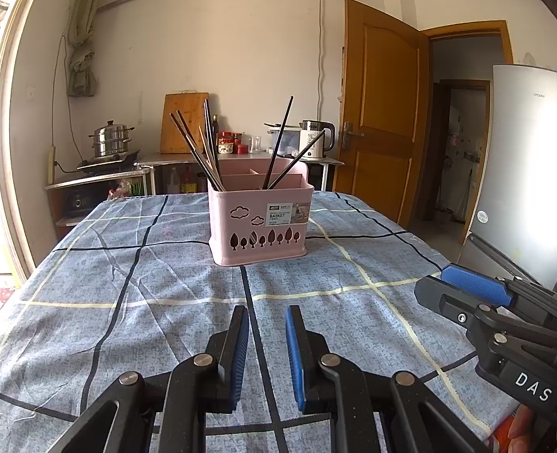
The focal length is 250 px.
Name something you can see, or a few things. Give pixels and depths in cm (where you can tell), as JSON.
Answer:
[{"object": "steamer pot", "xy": [110, 142], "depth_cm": 115.6}, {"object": "fridge", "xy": [532, 160]}, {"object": "blue checked cloth", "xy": [152, 290], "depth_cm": 27.3}, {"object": "pink utensil basket", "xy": [257, 224], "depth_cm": 34.6}, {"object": "wooden door", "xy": [381, 113], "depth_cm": 147.2}]

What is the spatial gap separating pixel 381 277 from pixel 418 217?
311.6cm

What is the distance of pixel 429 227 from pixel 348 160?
191.8 cm

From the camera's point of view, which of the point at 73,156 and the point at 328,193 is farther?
the point at 73,156

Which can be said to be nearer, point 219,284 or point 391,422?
point 391,422

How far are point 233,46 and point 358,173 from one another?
1282mm

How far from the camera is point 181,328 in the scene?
0.731ft

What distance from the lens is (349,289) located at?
30.7 centimetres

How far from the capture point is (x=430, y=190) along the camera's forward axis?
2.866 meters

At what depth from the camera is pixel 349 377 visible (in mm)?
66

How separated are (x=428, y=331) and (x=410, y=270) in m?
0.142

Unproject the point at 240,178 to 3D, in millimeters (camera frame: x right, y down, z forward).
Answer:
(-55, -70, 354)

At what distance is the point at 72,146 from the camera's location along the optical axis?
1203 millimetres

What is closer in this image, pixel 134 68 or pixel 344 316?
pixel 344 316

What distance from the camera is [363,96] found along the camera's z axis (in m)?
1.401

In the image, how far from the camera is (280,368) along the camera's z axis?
193mm

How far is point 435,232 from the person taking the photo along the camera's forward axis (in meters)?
2.582

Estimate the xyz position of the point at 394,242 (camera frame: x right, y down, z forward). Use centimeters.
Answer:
(23.3, 2.8, 45.6)
